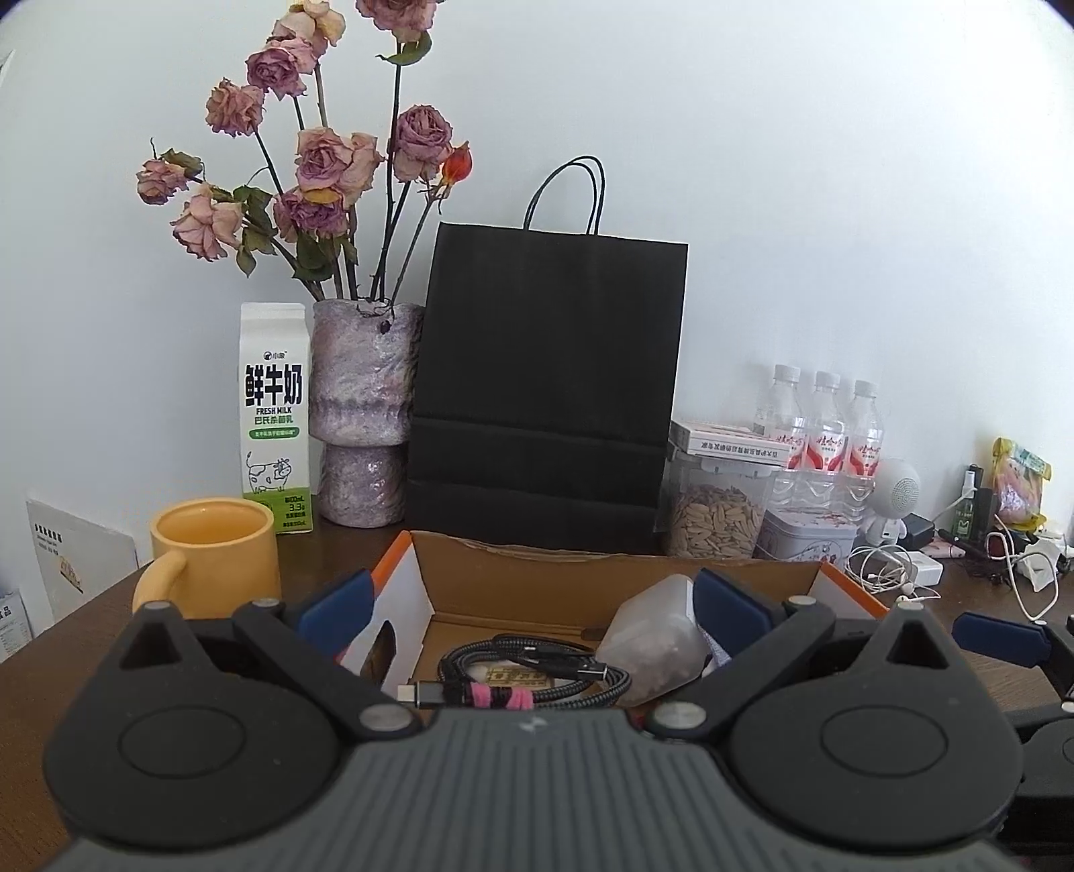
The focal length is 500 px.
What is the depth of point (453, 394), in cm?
48.6
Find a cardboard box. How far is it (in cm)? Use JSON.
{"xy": [442, 591], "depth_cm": 35.1}
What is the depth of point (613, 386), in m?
0.474
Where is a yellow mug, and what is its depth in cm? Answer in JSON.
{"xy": [214, 549], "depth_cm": 26.0}
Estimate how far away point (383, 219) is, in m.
0.544
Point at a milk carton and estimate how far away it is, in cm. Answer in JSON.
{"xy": [274, 337], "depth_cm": 42.8}
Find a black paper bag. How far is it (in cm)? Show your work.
Position in the image: (550, 340)
Endpoints: (422, 336), (676, 364)
Span in the image = sqrt((676 - 422)^2 + (364 - 336)^2) = 256 px
True span ≈ 24.7 cm
Distance from the camera = focal length * true span / span in the image = 500 * 24.7 / 256 = 48.2 cm
